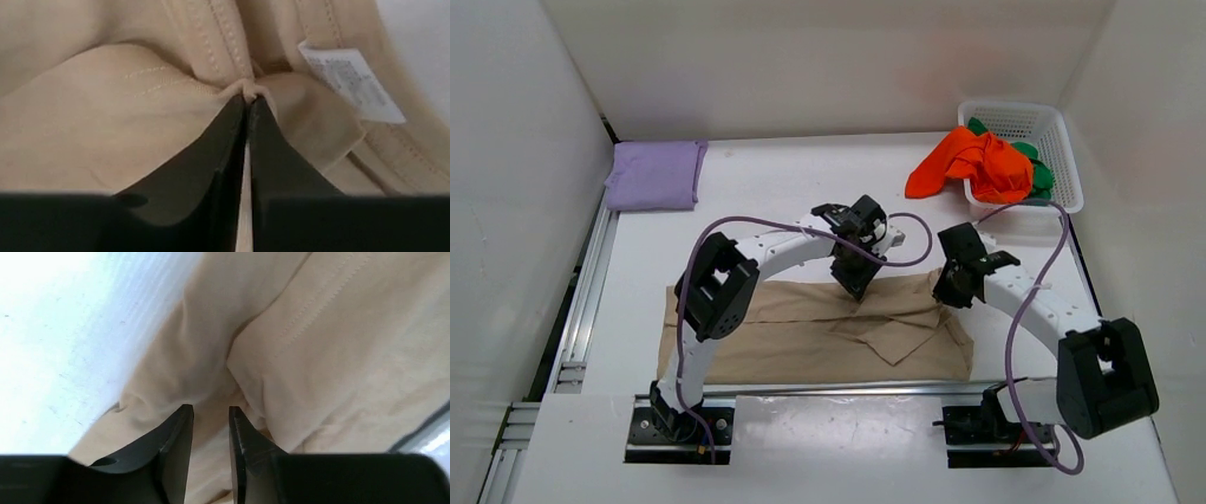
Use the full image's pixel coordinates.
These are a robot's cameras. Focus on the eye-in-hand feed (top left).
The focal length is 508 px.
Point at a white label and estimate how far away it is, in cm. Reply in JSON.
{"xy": [347, 80], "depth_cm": 15.8}
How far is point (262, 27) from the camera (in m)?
0.168
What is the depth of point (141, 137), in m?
0.177
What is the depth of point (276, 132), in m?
0.114
